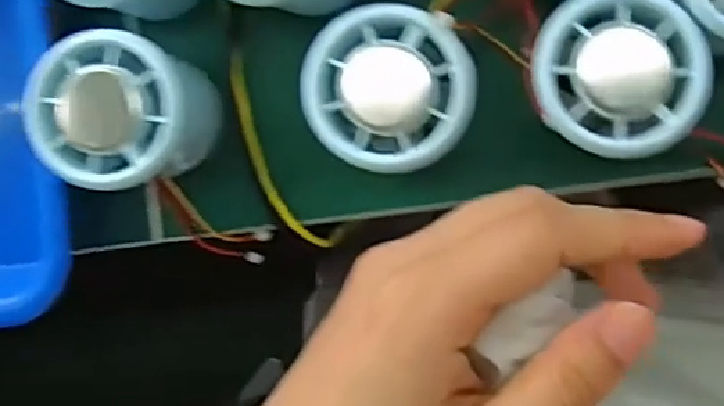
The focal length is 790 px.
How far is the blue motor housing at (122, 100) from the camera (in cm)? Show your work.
Edge pixels: (22, 110), (223, 111)
Physical size ≈ 7.8 cm
Apparent size = √((223 − 22)² + (111 − 110)²) = 201 px
Depth = focal length × physical size / apparent size = 790 × 7.8 / 201 = 30.7 cm
